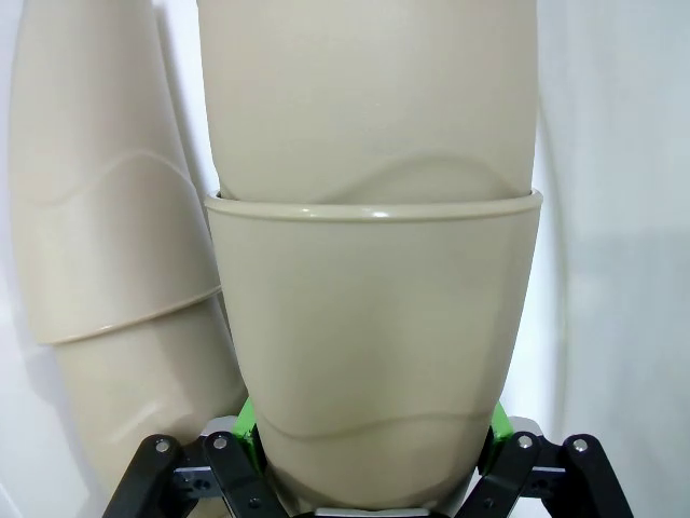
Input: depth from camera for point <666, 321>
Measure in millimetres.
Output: About 241 mm
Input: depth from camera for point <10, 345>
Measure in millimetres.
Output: About 207 mm
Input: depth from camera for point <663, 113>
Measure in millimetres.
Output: About 173 mm
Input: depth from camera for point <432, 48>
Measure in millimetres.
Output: About 51 mm
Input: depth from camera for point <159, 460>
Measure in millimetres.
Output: About 84 mm
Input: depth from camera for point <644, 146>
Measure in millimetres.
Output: About 201 mm
